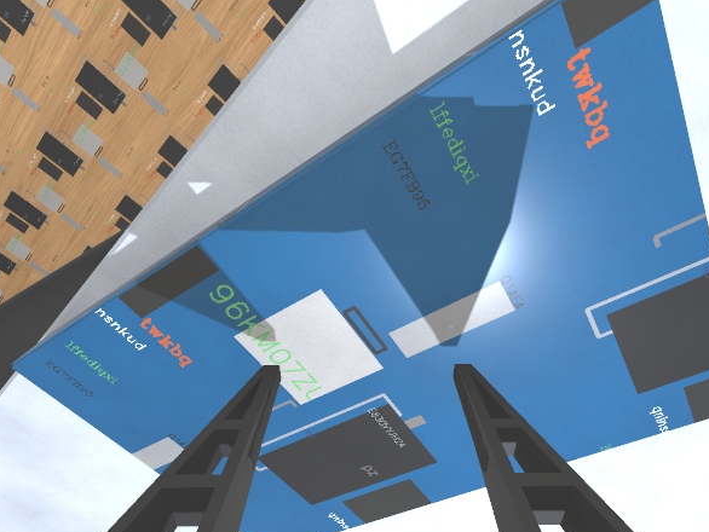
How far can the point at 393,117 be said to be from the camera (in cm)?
9.0

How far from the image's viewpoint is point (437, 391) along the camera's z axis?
0.434 feet

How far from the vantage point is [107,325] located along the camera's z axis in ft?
0.417

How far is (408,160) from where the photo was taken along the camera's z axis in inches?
3.74

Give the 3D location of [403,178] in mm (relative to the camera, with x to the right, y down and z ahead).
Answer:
(13, -23, 97)

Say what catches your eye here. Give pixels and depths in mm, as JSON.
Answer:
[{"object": "book", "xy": [430, 270], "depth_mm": 109}]

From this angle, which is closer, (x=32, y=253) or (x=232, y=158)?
(x=232, y=158)

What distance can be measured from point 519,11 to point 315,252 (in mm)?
84

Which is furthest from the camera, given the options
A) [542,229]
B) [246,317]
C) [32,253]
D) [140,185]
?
[32,253]

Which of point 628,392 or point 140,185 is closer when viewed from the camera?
point 628,392

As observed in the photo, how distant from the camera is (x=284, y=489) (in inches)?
6.53

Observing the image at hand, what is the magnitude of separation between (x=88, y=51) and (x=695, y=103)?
972 millimetres

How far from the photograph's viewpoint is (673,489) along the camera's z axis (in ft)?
0.591

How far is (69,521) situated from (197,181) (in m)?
0.245

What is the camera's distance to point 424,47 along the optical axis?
0.100 meters

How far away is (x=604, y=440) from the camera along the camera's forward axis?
139 mm

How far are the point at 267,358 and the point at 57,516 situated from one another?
0.213 m

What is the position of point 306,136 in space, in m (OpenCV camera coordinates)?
(-0.014, -0.039, 0.112)
